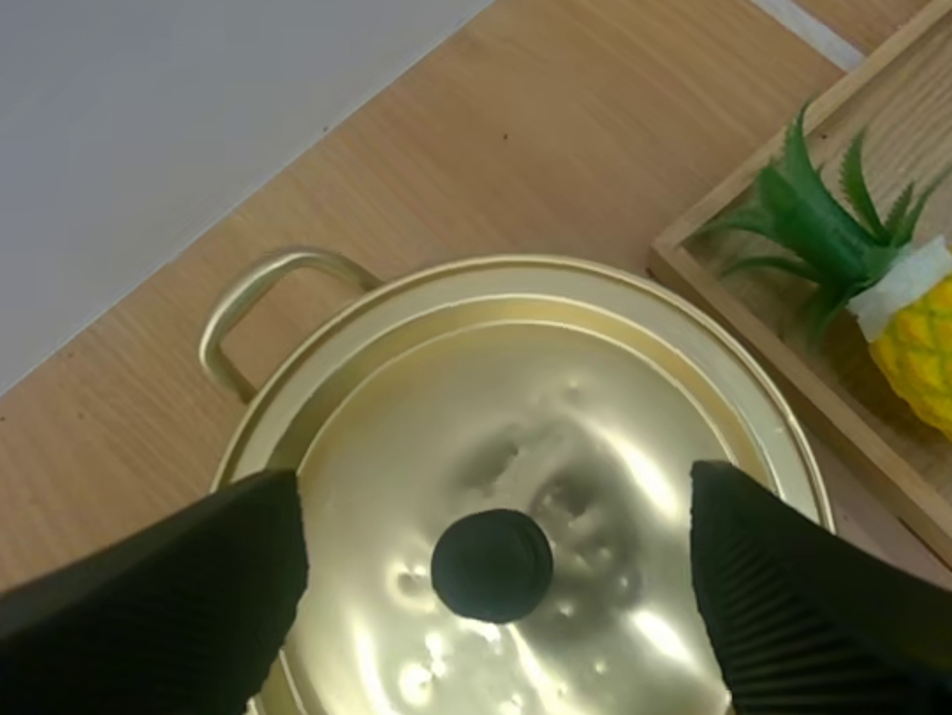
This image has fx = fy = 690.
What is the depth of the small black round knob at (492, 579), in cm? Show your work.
True span ≈ 2.4 cm
Endpoints: (492, 509), (492, 622)
Apparent span = 622 - 509 = 113 px
Distance = focal length × true span / apparent span = 690 × 2.4 / 113 = 14.7 cm
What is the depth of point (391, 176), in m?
0.296
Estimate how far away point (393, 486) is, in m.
0.187
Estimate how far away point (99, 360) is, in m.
0.284
